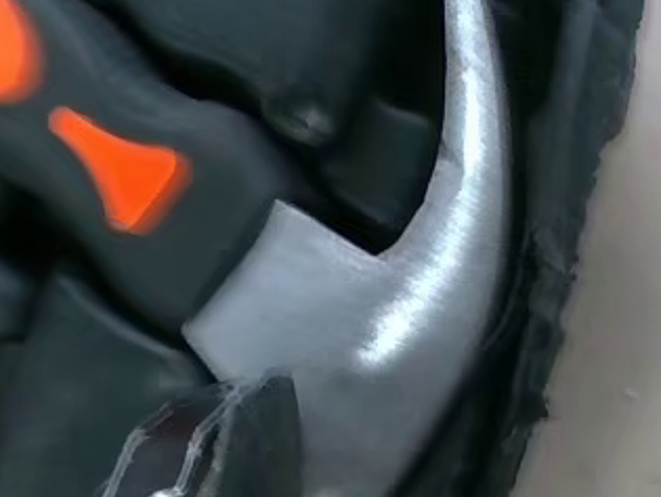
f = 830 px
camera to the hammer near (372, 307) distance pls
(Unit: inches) It's 3.9 inches away.
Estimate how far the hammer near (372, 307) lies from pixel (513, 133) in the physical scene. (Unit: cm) Close to 2.7 centimetres.
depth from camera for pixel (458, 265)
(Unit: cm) That's 9.7 centimetres.
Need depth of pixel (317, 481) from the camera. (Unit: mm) It's 98 millimetres away.
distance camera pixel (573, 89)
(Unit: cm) Somewhere near 9.5 centimetres.
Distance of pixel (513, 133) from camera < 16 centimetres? Yes.
